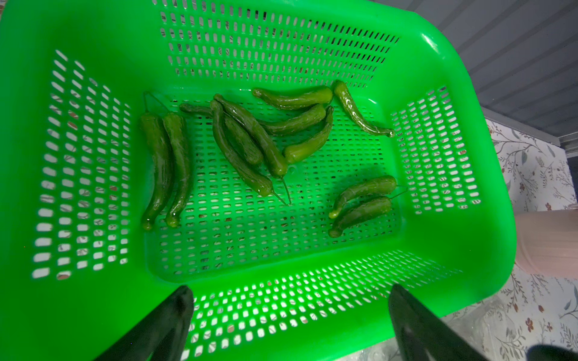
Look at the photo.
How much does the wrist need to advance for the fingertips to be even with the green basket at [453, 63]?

Along the gripper's pointing direction, the green basket at [453, 63] lies ahead of the fingertips by 19.2 centimeters.

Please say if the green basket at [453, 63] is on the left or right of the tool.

The green basket at [453, 63] is positioned to the gripper's right.

